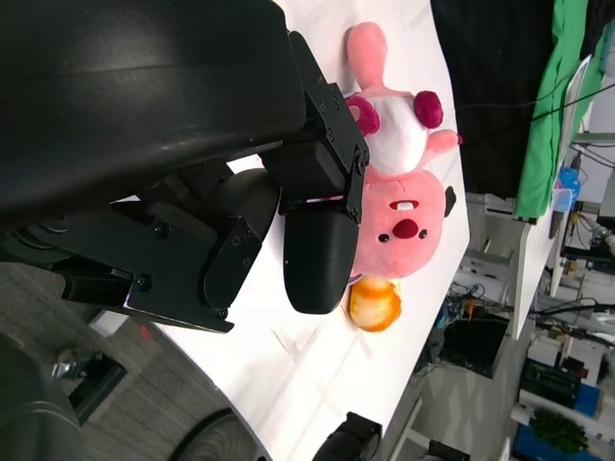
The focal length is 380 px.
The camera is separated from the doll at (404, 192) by 35.4 cm.
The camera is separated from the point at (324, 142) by 12.9 cm.
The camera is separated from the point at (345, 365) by 51.9 cm.
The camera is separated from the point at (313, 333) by 43.9 cm.
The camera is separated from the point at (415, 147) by 34.4 cm.
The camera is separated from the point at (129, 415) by 104.2 cm.
